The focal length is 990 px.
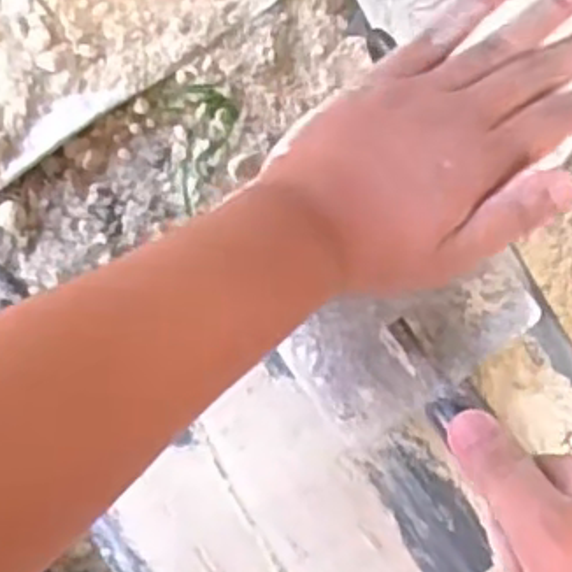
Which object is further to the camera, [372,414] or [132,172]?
[132,172]

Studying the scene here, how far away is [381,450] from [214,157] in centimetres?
21.0

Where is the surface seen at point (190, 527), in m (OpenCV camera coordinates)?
(-0.045, 0.116, 0.479)

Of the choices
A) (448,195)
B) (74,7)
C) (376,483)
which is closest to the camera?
(448,195)

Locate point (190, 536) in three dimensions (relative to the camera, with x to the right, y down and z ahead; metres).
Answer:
(-0.045, 0.120, 0.480)

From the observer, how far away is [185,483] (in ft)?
1.567

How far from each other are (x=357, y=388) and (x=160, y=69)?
0.767 ft

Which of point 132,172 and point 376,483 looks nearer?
point 376,483

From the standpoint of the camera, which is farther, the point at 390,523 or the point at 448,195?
the point at 390,523

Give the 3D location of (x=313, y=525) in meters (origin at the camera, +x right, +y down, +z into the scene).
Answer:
(0.013, 0.116, 0.478)

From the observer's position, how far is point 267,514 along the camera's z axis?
47.8cm

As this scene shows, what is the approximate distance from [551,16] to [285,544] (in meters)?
0.279

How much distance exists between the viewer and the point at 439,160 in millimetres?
427

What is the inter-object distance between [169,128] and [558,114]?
243mm

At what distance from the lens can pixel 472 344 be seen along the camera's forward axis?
449 millimetres

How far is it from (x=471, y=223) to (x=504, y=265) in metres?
0.043

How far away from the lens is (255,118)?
58.0cm

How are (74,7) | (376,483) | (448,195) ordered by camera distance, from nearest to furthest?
(448,195), (376,483), (74,7)

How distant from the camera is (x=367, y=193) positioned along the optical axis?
41.7 centimetres

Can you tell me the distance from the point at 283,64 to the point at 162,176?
0.096 meters

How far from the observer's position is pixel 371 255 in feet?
1.356

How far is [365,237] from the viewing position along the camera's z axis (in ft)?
1.351

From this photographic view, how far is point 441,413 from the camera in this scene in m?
0.386
